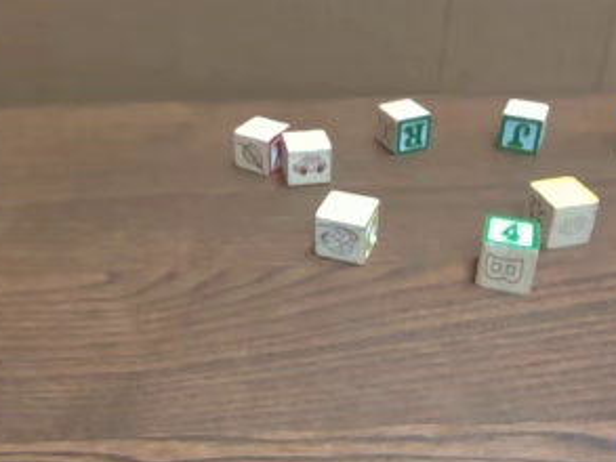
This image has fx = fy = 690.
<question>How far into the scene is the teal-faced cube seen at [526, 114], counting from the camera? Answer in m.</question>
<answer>Looks like 0.506 meters.</answer>
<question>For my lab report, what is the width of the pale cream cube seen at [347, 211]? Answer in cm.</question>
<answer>That'd be about 3.5 centimeters.</answer>
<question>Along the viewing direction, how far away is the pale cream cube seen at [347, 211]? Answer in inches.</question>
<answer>15.6 inches from the camera.</answer>
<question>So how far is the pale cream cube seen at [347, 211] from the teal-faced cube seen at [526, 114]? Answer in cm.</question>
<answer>Roughly 19.5 centimeters in a straight line.</answer>
